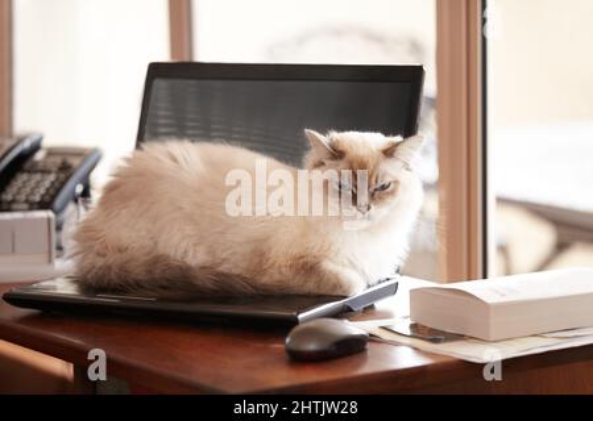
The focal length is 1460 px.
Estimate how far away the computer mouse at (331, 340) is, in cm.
151.8
